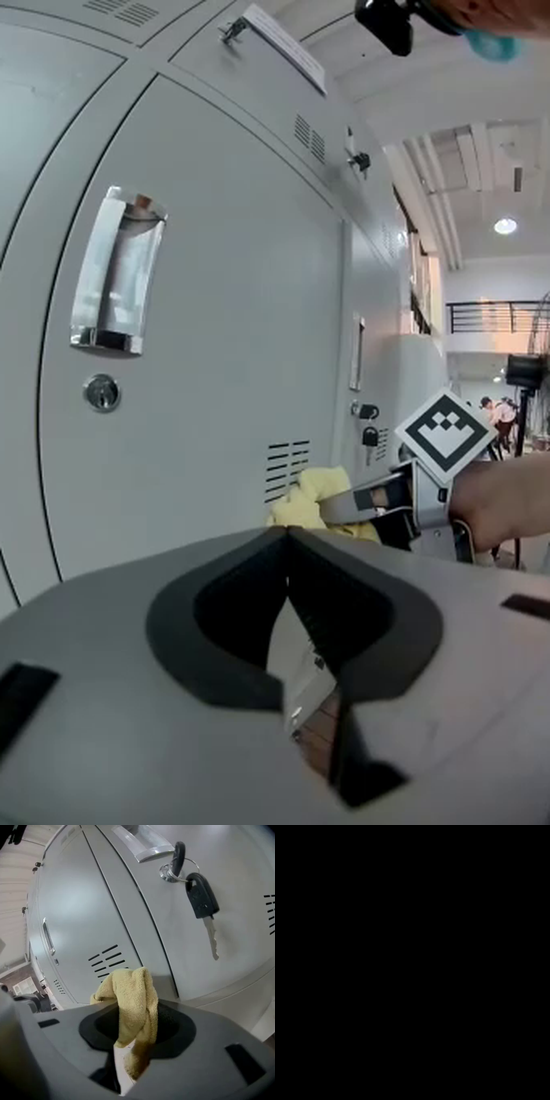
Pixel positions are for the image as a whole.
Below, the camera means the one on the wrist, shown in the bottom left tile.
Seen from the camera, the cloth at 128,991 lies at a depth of 7.6 cm.
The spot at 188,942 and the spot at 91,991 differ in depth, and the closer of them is the spot at 188,942.
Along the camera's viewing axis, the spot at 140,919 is 8.0 cm out.
